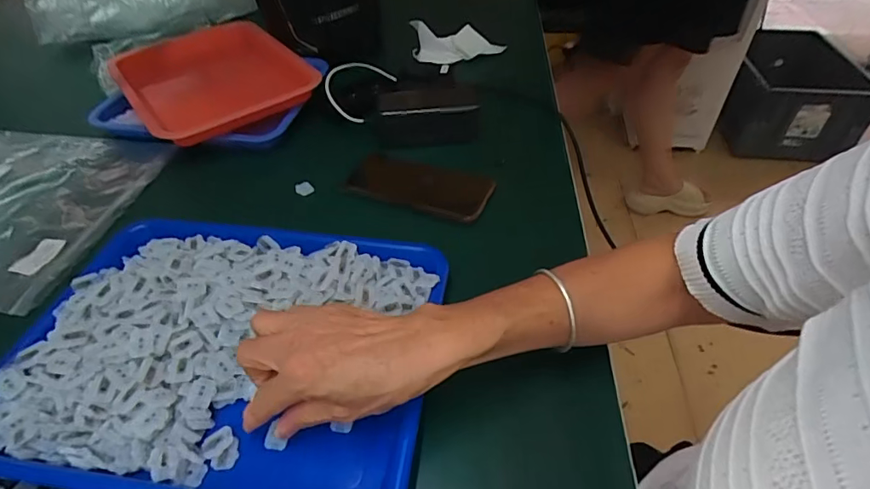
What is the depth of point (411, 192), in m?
0.560
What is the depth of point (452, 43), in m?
0.777
